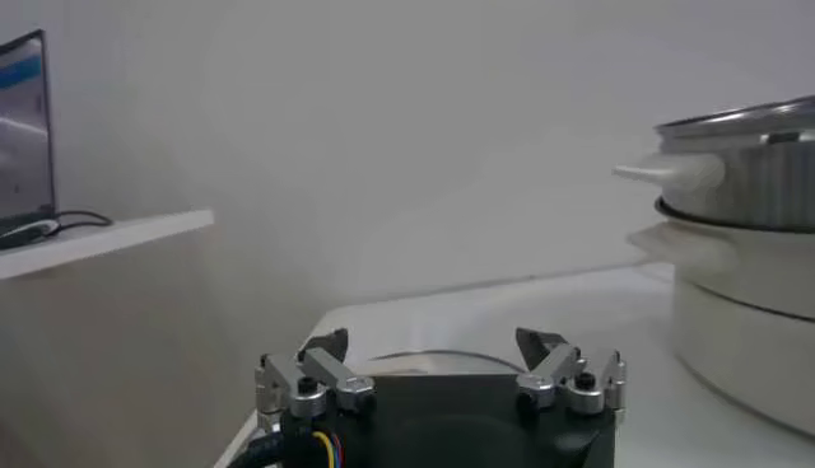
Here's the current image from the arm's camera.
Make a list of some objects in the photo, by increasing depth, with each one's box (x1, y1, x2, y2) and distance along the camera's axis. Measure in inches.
- white cooking pot: [628, 217, 815, 319]; 10.4 in
- white cooking pot: [672, 279, 815, 435]; 11.2 in
- white shelf: [0, 210, 214, 280]; 13.6 in
- laptop: [0, 31, 56, 231]; 20.9 in

